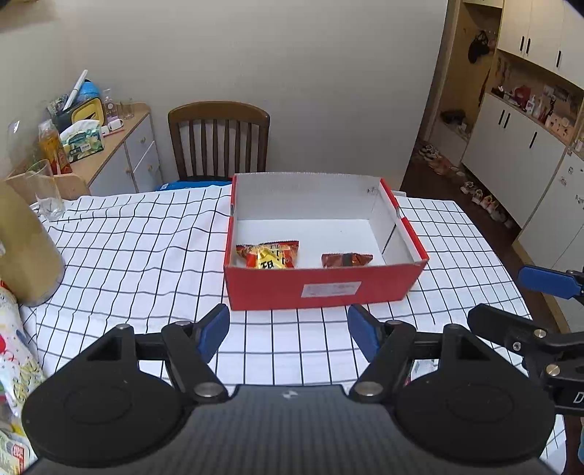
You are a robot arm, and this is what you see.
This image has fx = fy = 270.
Input: Give me the range from the camera to the spot at pixel 449,299. Measure in m. Just the number.
Output: 0.429
Input: Camera-to-spot at pixel 403,110 range (m)? Just the number.
Output: 1.115
Input: Depth of the spot at pixel 251,132 from the viewer (m)? Just the number.
Output: 1.051
Input: How far off is the spot at pixel 165,290 from whoever took this picture (m)? Just the number.
Output: 0.402
Input: how far away is the spot at pixel 164,430 from the camera in this shot
Measure in m. Just the number.
Output: 0.041
Input: distance camera the spot at pixel 211,421
Measure in m. Just the number.
Output: 0.046
